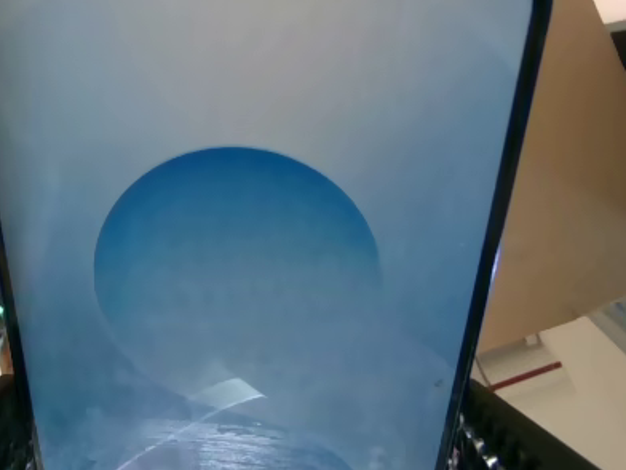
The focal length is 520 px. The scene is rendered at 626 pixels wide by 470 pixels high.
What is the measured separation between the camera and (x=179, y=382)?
3.39 inches

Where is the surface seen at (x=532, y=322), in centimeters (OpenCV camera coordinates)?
(36.4, 14.6, 93.0)

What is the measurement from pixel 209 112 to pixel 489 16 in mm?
38

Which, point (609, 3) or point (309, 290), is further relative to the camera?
point (609, 3)

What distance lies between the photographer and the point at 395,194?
77 mm

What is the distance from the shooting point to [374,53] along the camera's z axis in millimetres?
69

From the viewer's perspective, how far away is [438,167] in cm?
7.6

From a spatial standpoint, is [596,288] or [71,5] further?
[596,288]

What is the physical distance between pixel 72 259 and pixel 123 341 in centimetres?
1.6

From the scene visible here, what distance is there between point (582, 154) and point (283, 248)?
2.971 feet

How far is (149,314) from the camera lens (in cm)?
8.1

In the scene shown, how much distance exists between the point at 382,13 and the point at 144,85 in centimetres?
3.3

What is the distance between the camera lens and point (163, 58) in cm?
6.7

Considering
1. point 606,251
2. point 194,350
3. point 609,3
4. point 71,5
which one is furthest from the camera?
point 606,251

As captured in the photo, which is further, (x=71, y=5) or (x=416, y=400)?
(x=416, y=400)

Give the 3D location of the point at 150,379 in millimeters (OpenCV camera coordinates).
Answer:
(-27, 24, 85)

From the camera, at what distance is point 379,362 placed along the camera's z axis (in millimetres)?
88

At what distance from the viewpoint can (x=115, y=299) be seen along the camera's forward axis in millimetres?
79

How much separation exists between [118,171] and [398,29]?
43 millimetres

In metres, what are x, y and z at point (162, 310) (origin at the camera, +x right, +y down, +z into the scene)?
(-0.024, 0.012, 0.081)

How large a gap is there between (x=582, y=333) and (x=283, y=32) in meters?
3.447

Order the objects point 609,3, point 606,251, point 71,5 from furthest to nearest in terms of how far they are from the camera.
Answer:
point 606,251 > point 609,3 > point 71,5

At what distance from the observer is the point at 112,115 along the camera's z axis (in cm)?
6.9
